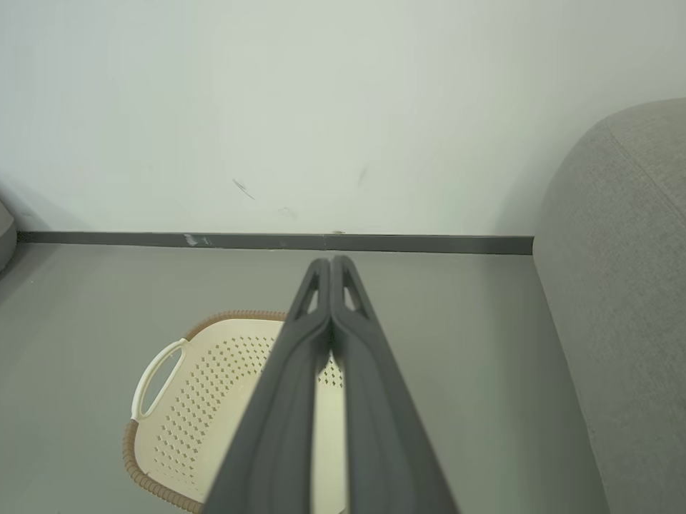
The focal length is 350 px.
| the spot at x=152, y=463-the spot at x=83, y=31 closer to camera | the spot at x=152, y=463 |
| camera proximity the spot at x=584, y=372 vs the spot at x=161, y=106 | the spot at x=584, y=372 |
| camera range to the spot at x=504, y=492 | 438 mm |
| the spot at x=372, y=108 observed depth | 556 mm |
| true distance the spot at x=584, y=372 to the spot at x=442, y=310 | 276 mm |
